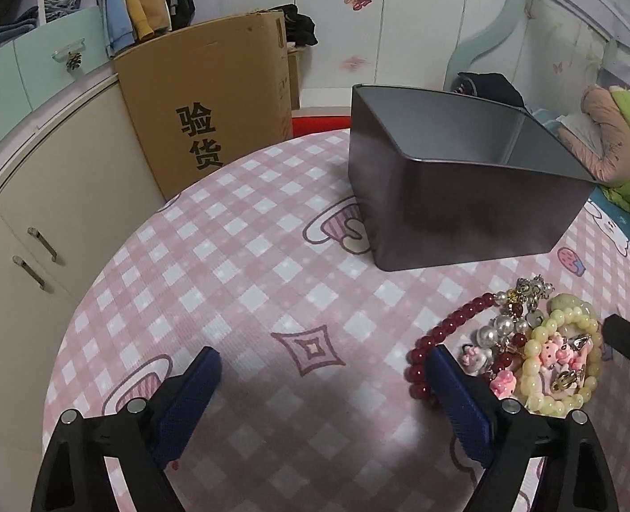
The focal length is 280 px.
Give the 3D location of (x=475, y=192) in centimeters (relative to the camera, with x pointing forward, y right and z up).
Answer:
(10.3, 6.9, 2.9)

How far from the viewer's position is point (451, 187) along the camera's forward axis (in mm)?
101

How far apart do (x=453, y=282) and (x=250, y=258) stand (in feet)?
0.38

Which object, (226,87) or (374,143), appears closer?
(374,143)

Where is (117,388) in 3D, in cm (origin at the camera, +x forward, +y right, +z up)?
(10.5, -10.5, -6.7)

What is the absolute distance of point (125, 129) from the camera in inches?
24.82

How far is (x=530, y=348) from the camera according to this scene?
97 millimetres

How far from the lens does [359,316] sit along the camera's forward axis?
0.424 ft

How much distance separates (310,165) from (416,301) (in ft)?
0.43

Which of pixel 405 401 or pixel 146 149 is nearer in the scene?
pixel 405 401

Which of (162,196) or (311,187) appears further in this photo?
(162,196)

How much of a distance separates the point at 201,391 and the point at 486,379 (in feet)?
0.40

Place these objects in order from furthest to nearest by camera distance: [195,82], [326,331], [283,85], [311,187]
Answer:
[283,85], [195,82], [311,187], [326,331]

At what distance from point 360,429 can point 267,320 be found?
0.07m

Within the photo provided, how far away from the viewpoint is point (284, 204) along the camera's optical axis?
0.18 metres

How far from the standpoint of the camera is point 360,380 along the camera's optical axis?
110 mm

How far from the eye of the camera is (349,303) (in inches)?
5.28

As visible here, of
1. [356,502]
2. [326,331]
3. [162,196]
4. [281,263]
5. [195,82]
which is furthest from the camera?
[162,196]

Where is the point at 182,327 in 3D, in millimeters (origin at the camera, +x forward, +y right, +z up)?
(128, -69, -36)

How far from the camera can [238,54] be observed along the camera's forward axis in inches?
20.63

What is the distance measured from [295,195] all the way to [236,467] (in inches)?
6.45

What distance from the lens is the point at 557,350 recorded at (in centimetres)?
9.4

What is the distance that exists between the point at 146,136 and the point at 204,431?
0.89 m
